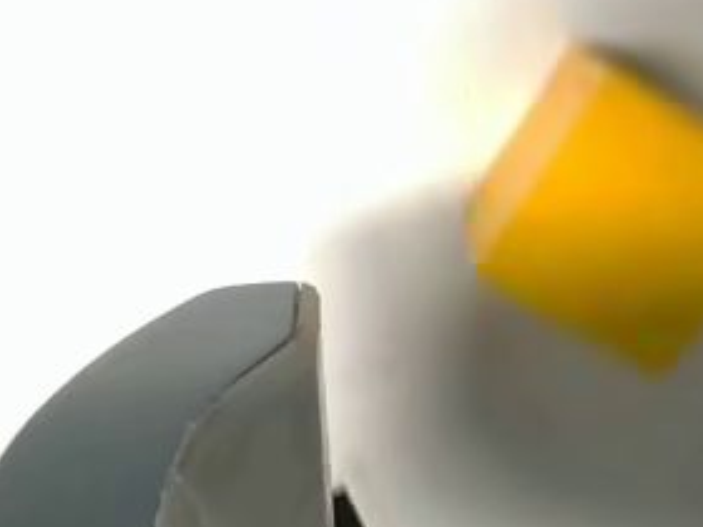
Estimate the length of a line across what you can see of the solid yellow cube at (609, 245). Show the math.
True span ≈ 3.9 cm
Opposite edges: (561, 321), (693, 116)
Span in the image = √((693 - 561)² + (321 - 116)²) = 244 px
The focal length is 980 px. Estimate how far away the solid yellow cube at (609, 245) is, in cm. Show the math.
Depth = focal length × true span / span in the image = 980 × 3.9 / 244 = 15.7 cm
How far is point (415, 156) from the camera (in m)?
0.201
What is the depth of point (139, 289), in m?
0.220
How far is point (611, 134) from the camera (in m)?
0.158
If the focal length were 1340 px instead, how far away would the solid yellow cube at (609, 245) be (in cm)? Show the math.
Depth = focal length × true span / span in the image = 1340 × 3.9 / 244 = 21.4 cm
